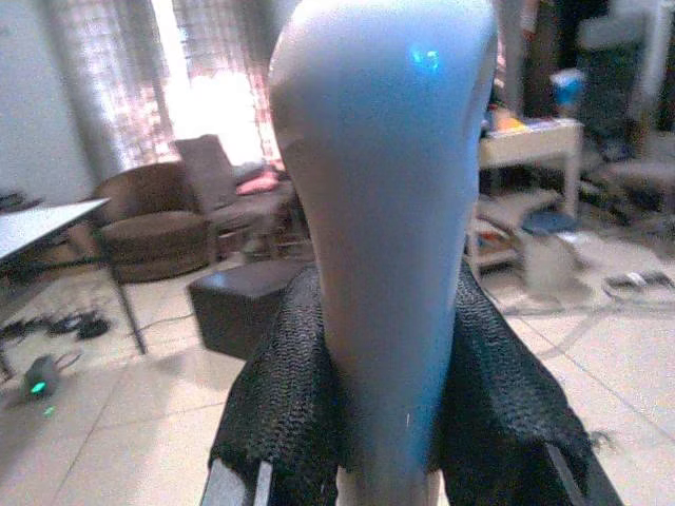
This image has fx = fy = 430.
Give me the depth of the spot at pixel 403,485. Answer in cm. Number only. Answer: 7.5
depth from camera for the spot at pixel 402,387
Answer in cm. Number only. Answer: 6.1
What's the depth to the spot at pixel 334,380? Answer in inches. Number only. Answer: 2.5
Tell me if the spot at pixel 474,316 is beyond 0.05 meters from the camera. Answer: yes
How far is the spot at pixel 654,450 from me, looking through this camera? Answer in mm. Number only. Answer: 1006
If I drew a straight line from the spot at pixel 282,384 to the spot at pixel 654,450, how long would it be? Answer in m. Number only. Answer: 1.282
